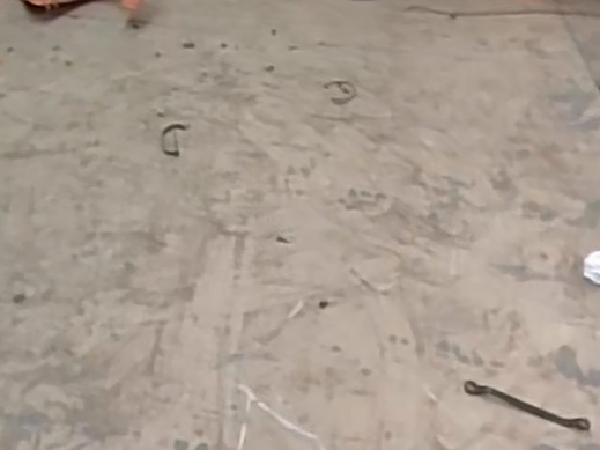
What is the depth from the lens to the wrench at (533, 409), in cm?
97.0
